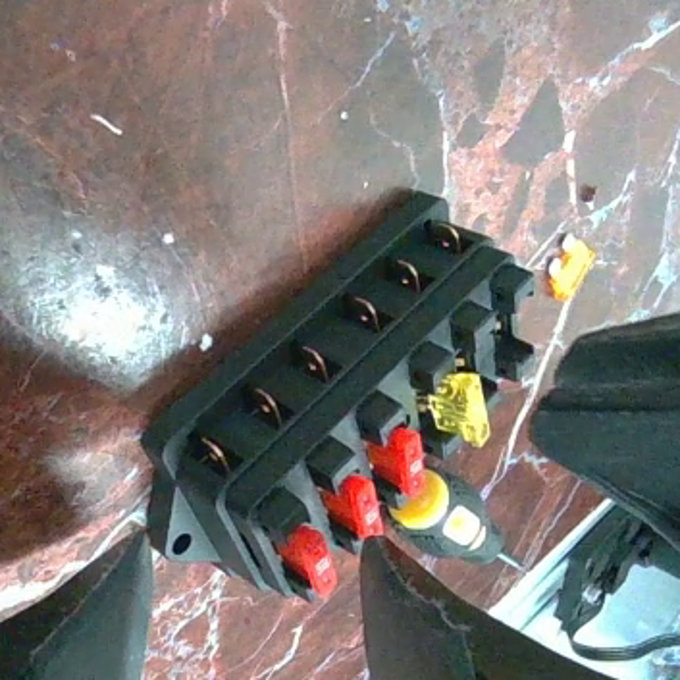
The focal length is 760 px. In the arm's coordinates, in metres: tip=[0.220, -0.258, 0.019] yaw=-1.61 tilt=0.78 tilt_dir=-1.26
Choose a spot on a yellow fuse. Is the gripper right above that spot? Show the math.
Yellow fuse: at (459, 409)
Where the gripper would land: (205, 525)
Gap right in the picture ≈ 0.057 m
Gap up in the picture ≈ 0.012 m
Picture right, in the arm's axes = (cos(yaw), sin(yaw)) = (cos(-1.61), sin(-1.61)) = (-0.039, -0.999)
Picture up, in the arm's axes = (-sin(yaw), cos(yaw)) = (0.999, -0.039)
Move = gap right * picture right + gap up * picture up = 0.057 * (-0.039, -0.999) + 0.012 * (0.999, -0.039) = (0.010, -0.057) m
Target = tip + move = (0.220, -0.258) + (0.010, -0.057) = (0.230, -0.315) m
Distance to move = sqrt(0.010^2 + (-0.057)^2) = 0.058 m
Lined up (within 0.02 m)? 0.058 >= 0.02, so no
